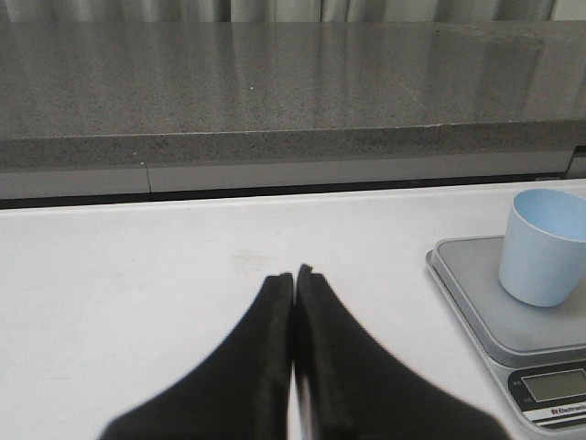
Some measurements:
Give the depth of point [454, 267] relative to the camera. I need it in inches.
17.1 inches or so.

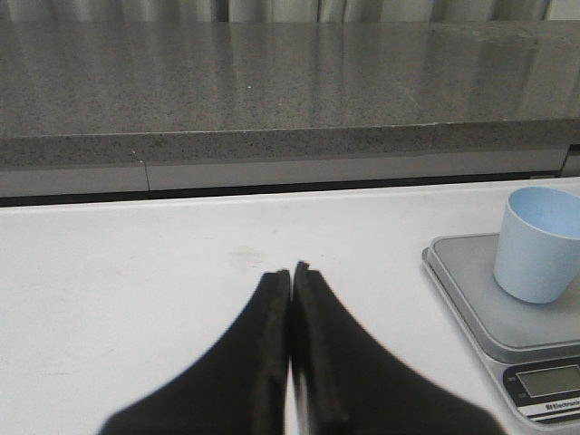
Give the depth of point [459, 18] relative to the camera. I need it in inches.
45.5 inches or so.

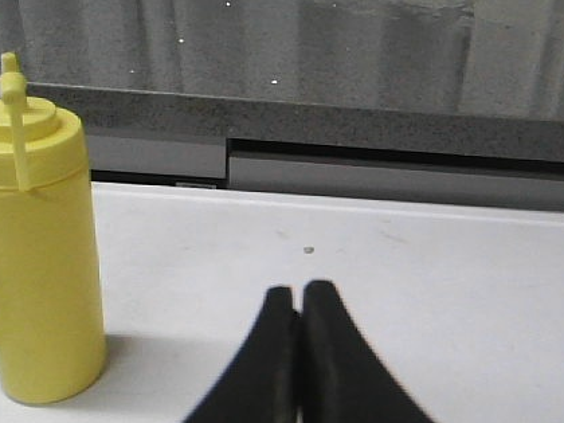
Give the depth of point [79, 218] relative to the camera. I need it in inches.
13.6 inches or so.

